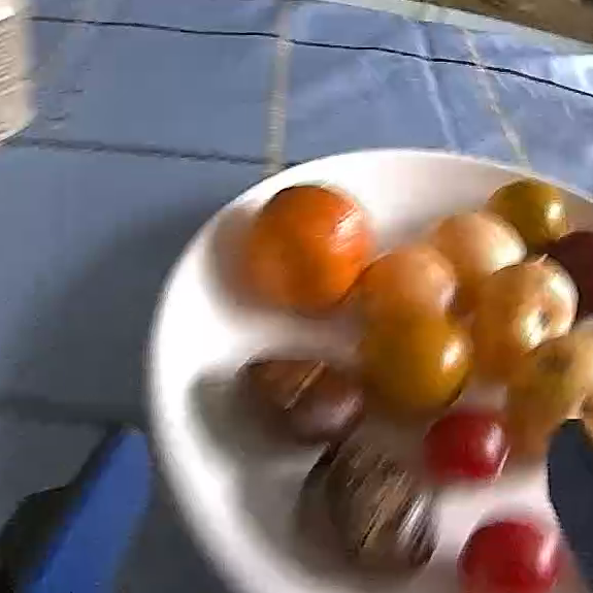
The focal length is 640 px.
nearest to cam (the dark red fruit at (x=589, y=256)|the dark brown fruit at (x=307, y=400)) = The dark brown fruit.
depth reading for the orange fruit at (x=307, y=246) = 22.2 cm.
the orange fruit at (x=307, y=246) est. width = 4.3 cm.
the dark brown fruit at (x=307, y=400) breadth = 3.4 cm.
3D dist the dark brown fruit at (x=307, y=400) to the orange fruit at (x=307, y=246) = 6.0 cm.
